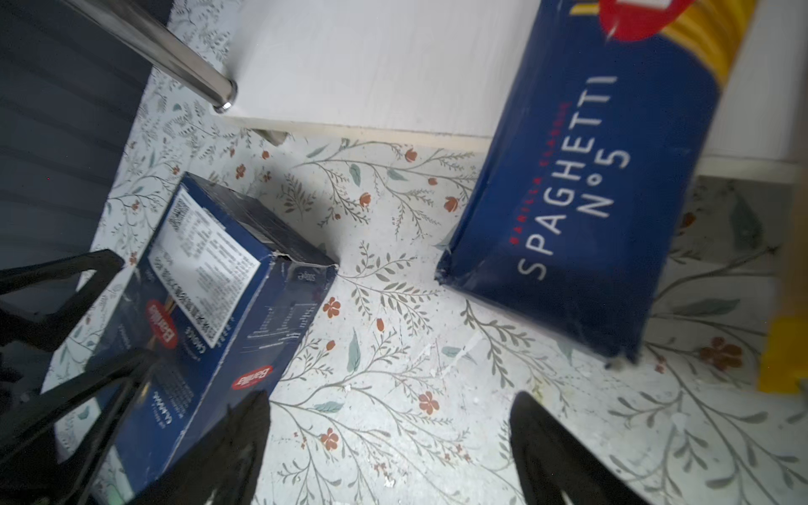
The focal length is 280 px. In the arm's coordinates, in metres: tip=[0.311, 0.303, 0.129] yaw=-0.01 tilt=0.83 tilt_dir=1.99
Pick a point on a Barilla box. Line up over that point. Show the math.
Barilla box: pixel (556, 249)
Where the gripper would land: (454, 365)
Error right in the picture: about 0.058 m
Error up in the picture: about 0.048 m
Picture right, in the arm's axes = (cos(yaw), sin(yaw)) = (cos(-0.01), sin(-0.01)) = (1.000, -0.010)
Picture up, in the arm's axes = (-sin(yaw), cos(yaw)) = (0.010, 1.000)
Move = error right * picture right + error up * picture up = 0.058 * (1.000, -0.010) + 0.048 * (0.010, 1.000) = (0.058, 0.047) m
New position = tip + move = (0.311, 0.303) + (0.058, 0.047) = (0.369, 0.350) m
Length of the move = sqrt(0.058^2 + 0.047^2) = 0.075 m
Already lined up (within 0.02 m)? 0.075 >= 0.02, so no
